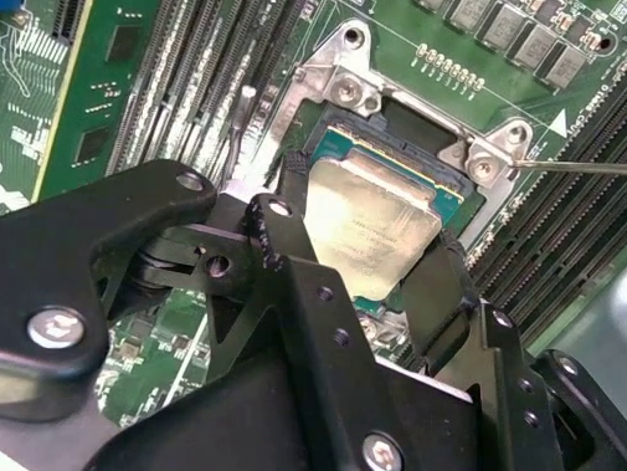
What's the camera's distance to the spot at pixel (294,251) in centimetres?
About 9.9cm from the camera.
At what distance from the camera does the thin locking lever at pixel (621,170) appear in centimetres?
It's 10.8cm away.
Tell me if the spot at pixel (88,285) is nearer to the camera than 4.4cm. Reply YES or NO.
NO
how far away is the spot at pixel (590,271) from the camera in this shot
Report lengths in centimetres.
The spot at pixel (590,271) sits about 16.3cm away.
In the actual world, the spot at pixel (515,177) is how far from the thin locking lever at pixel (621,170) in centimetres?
Close to 3.9cm.
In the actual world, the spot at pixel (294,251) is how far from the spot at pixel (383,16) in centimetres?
I get 7.4cm.
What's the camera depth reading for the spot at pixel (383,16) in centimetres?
It's roughly 13.2cm from the lens.
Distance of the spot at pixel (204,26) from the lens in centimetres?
Roughly 13.4cm from the viewpoint.
